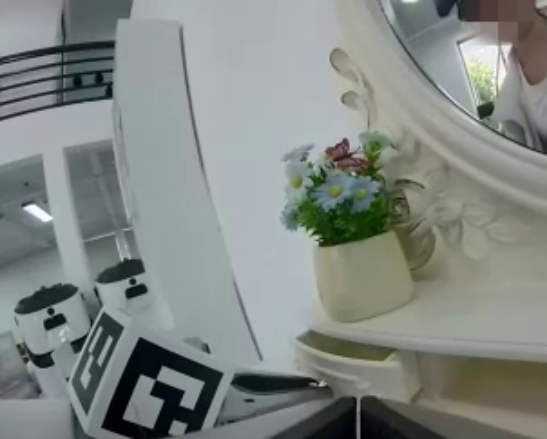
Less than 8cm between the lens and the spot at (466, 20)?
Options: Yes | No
No
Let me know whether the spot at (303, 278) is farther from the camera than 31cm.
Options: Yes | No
Yes
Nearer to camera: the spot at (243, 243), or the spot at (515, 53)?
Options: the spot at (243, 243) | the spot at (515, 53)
the spot at (515, 53)
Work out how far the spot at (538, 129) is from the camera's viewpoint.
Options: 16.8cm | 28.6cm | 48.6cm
16.8cm
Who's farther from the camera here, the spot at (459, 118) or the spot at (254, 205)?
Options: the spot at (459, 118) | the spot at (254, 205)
the spot at (254, 205)
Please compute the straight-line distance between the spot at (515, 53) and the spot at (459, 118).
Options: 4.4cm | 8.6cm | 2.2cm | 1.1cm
8.6cm
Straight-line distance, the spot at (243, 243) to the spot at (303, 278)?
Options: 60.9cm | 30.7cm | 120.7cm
30.7cm
